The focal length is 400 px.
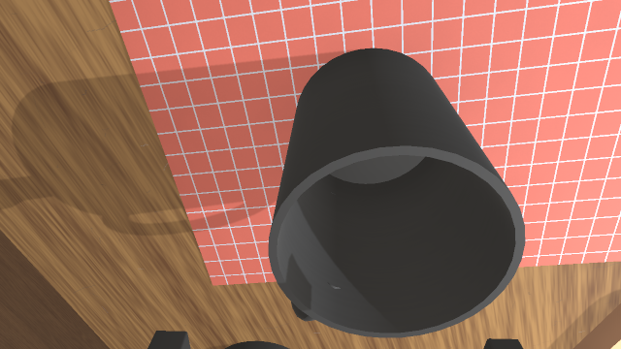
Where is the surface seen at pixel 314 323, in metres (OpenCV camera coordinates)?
(0.004, 0.122, 0.329)

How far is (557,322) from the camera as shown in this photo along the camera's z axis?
31.4 cm

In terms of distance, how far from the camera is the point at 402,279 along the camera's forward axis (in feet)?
0.58

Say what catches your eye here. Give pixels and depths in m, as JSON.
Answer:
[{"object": "mug", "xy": [389, 210], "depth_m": 0.222}]

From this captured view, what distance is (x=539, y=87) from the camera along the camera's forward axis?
0.711ft

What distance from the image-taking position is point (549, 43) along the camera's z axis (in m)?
0.20

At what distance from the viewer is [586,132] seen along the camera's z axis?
229 mm

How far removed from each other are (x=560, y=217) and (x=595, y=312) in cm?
10.6

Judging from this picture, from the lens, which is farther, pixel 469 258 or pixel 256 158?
pixel 256 158

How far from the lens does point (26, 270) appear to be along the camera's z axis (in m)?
1.67

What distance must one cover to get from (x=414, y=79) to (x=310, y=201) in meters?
0.08

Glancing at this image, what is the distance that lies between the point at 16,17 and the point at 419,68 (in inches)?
8.43

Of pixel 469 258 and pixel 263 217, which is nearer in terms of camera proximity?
pixel 469 258

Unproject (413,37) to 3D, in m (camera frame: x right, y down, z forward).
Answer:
(0.053, -0.071, 0.207)

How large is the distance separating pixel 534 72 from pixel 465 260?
116mm

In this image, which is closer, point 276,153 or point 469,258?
point 469,258

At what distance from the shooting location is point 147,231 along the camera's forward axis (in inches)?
11.28

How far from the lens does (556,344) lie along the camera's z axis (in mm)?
328
